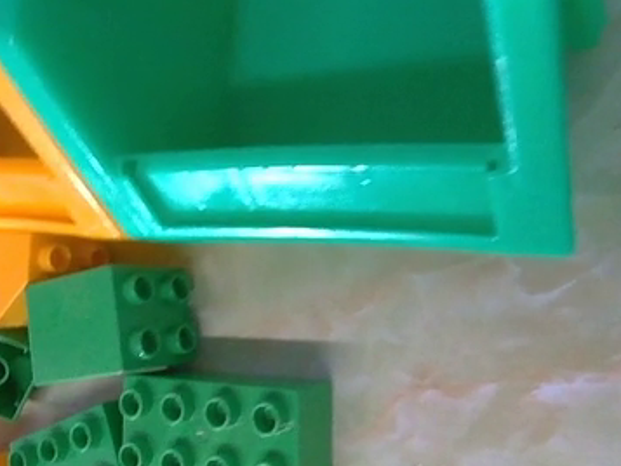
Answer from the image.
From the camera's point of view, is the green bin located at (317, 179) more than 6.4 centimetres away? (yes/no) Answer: yes
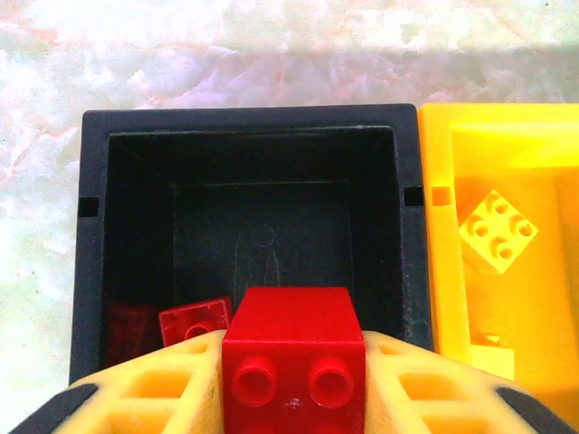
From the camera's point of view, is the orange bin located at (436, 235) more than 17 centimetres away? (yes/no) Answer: no
